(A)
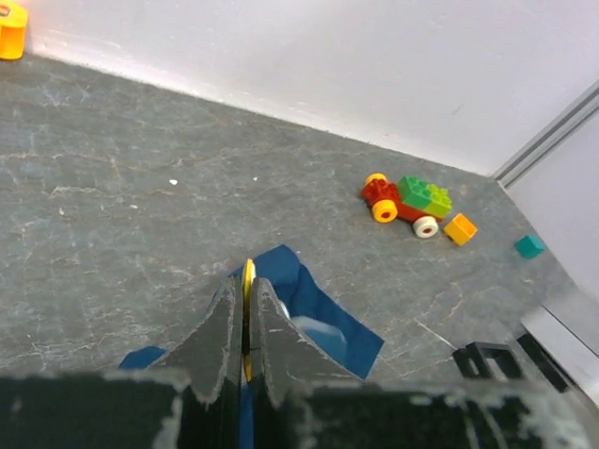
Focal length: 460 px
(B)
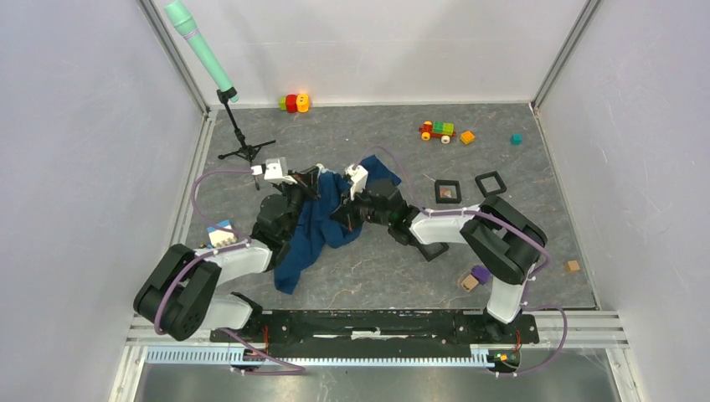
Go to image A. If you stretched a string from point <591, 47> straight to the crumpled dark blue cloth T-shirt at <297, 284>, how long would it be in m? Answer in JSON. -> {"estimate_m": 0.605}
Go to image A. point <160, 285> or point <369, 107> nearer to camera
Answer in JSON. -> {"estimate": "point <160, 285>"}
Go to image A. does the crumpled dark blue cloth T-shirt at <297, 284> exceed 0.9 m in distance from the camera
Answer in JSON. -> {"estimate": false}
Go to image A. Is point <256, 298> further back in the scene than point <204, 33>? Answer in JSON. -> {"estimate": false}
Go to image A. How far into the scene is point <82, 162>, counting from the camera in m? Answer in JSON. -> {"estimate_m": 0.377}
